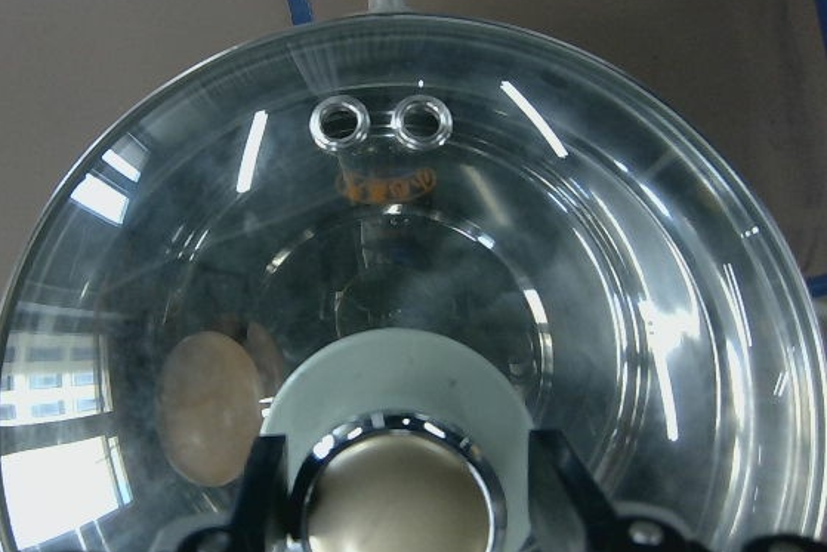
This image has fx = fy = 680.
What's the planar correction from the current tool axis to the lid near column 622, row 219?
Right 2.6 in, then up 2.1 in.
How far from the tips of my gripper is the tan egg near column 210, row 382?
About 3.4 in.
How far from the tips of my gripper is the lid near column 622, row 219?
About 3.8 in.
